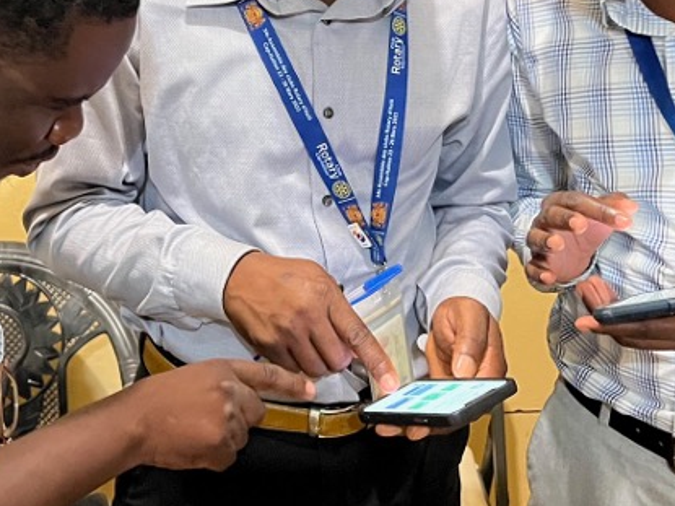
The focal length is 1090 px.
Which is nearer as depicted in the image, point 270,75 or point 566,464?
point 270,75

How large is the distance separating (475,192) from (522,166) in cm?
13

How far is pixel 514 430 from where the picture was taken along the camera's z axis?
3.09m

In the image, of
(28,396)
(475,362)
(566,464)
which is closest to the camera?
(475,362)

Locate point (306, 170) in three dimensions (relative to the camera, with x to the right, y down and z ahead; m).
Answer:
(-0.04, -0.12, 1.50)

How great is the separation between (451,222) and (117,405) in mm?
771

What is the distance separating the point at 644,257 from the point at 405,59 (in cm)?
43

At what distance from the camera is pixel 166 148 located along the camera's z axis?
4.93 ft

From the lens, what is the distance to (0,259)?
2.40 metres

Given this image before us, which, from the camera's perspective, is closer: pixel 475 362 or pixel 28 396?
pixel 475 362

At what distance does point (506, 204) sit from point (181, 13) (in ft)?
1.91

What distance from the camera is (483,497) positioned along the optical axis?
248cm

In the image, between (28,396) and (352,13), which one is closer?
(352,13)

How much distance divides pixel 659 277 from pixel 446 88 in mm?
387

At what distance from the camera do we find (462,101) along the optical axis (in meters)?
1.56

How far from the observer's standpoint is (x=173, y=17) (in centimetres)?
146

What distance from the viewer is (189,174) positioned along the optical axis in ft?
4.95

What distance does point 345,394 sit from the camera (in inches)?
61.3

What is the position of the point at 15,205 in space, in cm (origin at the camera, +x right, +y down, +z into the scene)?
(-79, -12, 263)

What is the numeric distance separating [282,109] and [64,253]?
366 millimetres

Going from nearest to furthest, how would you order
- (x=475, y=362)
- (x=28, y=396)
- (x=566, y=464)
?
(x=475, y=362), (x=566, y=464), (x=28, y=396)

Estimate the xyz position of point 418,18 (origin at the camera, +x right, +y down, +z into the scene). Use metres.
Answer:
(0.12, -0.33, 1.53)

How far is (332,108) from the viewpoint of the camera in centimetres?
150
